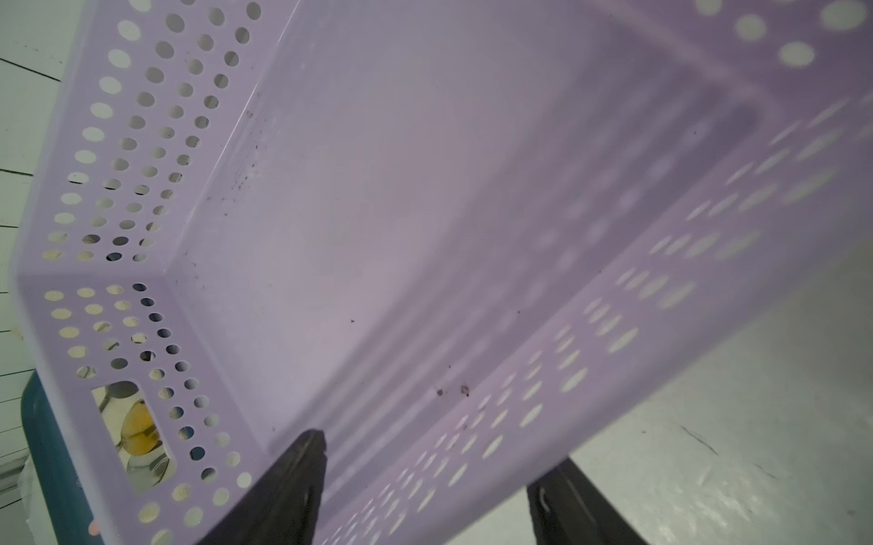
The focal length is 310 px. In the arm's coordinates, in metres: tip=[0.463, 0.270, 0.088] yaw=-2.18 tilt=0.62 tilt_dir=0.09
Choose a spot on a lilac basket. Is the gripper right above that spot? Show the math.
Lilac basket: at (438, 218)
Going straight down, the gripper lands at: (480, 380)
Gap right in the picture ≈ -0.022 m
Gap up in the picture ≈ 0.077 m
Picture right, in the arm's axes = (cos(yaw), sin(yaw)) = (cos(-2.18), sin(-2.18)) = (-0.572, -0.820)
Picture up, in the arm's axes = (-sin(yaw), cos(yaw)) = (0.820, -0.572)
Move = gap right * picture right + gap up * picture up = -0.022 * (-0.572, -0.820) + 0.077 * (0.820, -0.572) = (0.076, -0.026) m
Goal = tip + move = (0.463, 0.270) + (0.076, -0.026) = (0.539, 0.244) m
Distance to move = sqrt(0.076^2 + (-0.026)^2) = 0.080 m
Lined up (within 0.02 m)? 0.080 >= 0.02, so no
